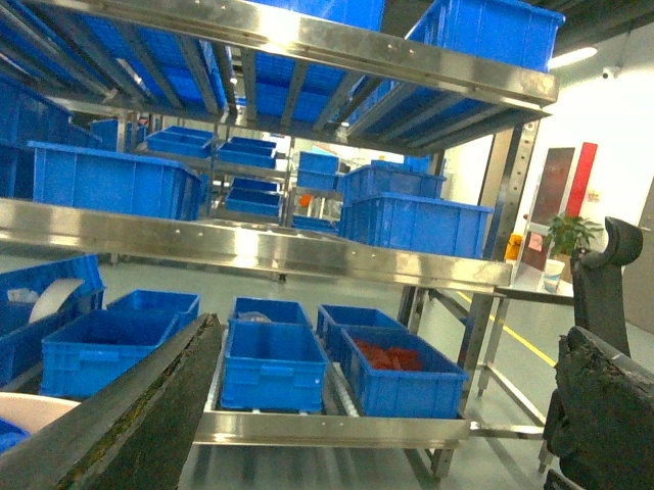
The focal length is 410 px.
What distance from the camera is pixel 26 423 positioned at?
309 millimetres

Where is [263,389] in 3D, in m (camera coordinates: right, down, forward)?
(-0.229, 0.428, 1.279)

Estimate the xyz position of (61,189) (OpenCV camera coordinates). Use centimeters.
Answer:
(-69.8, -16.3, 103.0)

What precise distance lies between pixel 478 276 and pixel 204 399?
1.299 m

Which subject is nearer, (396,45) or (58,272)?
(396,45)

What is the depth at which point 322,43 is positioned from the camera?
1031 millimetres

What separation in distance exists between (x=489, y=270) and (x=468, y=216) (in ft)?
0.611

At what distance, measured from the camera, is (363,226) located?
1.415m

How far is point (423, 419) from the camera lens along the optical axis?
139.0 centimetres

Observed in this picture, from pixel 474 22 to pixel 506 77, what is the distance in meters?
0.171

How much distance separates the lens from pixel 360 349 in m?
1.683

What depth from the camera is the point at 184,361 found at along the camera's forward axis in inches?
3.25

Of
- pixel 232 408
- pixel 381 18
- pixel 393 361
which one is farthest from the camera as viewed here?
pixel 393 361

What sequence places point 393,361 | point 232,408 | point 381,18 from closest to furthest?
point 381,18 → point 232,408 → point 393,361

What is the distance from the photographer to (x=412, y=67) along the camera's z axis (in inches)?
42.65

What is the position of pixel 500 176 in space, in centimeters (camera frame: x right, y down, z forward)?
(86.4, -40.8, 215.4)

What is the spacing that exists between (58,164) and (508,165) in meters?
1.271

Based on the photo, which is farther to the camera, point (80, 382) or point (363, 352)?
point (363, 352)

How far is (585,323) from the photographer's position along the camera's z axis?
1213mm

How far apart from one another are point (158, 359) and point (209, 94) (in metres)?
1.732

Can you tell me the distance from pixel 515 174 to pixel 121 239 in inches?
47.58

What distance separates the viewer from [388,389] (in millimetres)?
1375

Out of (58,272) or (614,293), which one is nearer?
(614,293)
